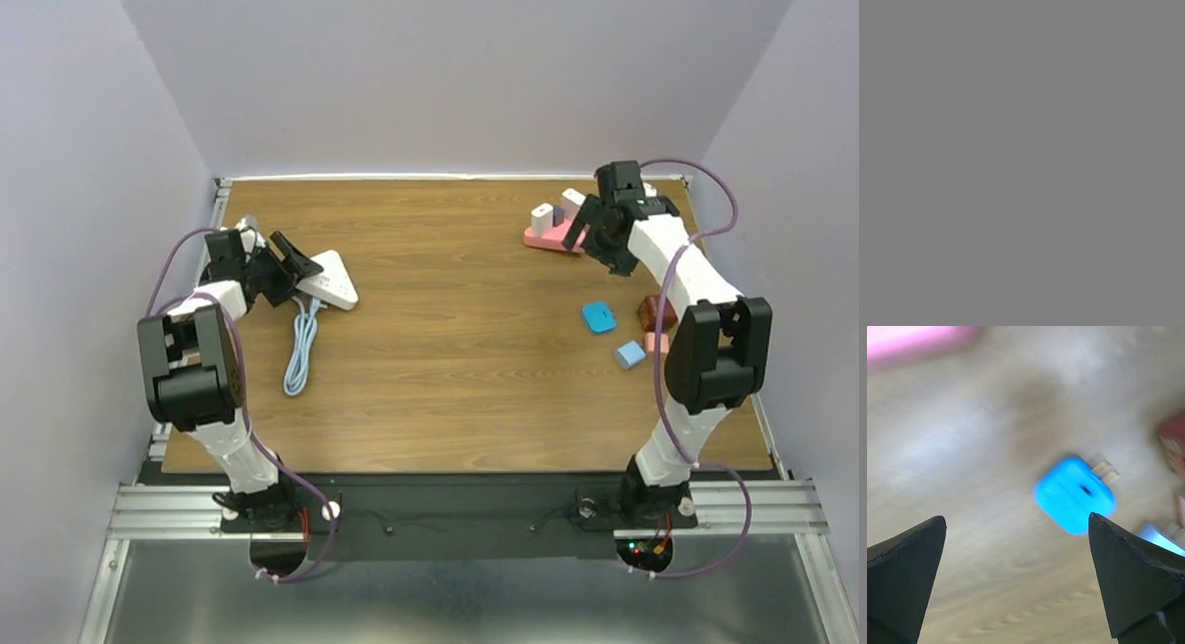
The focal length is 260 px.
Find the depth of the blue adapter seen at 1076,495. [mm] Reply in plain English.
241 millimeters or so.
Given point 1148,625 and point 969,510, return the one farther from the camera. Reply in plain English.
I'd go with point 969,510.
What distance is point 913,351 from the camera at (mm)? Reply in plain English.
Looks like 187 millimeters.
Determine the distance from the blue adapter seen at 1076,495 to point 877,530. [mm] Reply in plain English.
My estimate is 218 millimeters.
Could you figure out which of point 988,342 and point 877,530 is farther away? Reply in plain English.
point 877,530
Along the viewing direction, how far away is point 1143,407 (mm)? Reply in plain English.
Depth: 229 millimeters.
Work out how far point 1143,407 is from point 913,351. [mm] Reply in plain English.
It's about 190 millimeters.
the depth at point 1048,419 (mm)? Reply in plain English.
About 237 millimeters from the camera.
